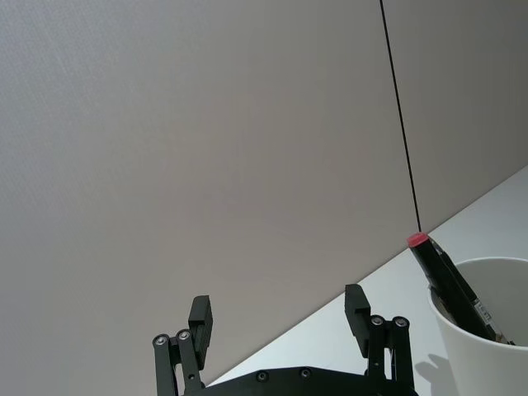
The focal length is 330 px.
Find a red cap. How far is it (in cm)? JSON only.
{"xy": [418, 238], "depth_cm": 21.4}
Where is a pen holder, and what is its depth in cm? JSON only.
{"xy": [488, 367], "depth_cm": 18.3}
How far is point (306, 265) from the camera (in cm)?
39.9
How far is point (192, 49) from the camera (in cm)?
30.4
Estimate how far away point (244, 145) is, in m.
0.34
